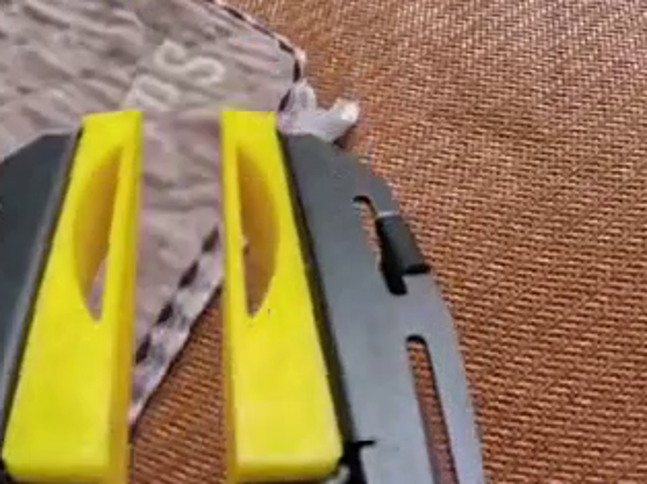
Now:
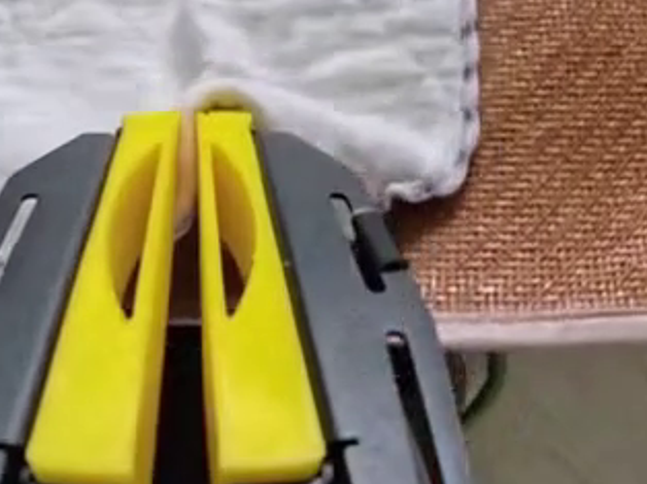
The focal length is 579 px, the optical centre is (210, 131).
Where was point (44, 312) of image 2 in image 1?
moved
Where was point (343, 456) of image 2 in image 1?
on the gripper
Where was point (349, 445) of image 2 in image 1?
on the gripper
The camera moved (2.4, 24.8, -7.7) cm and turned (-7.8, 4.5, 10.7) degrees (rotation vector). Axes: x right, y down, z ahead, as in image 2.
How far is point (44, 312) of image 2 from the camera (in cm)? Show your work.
Match in image 1: it moved, so can't triangulate
Depth by eye: about 7.6 cm
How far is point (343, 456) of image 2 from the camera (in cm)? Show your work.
Match in image 1: it moves with the camera, so can't triangulate
Depth by eye: about 6.0 cm
